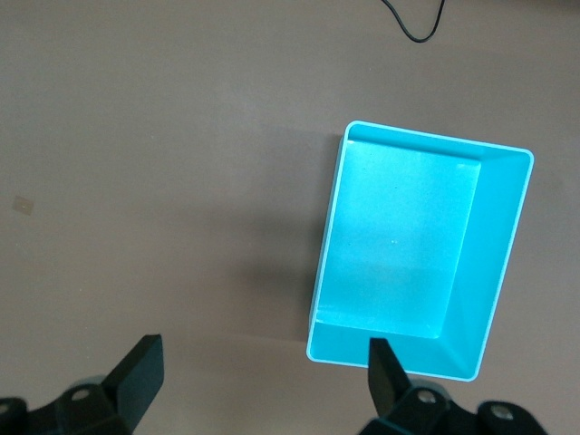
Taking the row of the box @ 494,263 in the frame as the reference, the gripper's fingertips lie below it.
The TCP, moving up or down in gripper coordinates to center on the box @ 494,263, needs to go 3 centimetres down.
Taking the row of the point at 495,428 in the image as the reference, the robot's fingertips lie above it.
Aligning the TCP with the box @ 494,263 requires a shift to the right.
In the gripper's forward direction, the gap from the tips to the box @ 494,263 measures 29 centimetres.
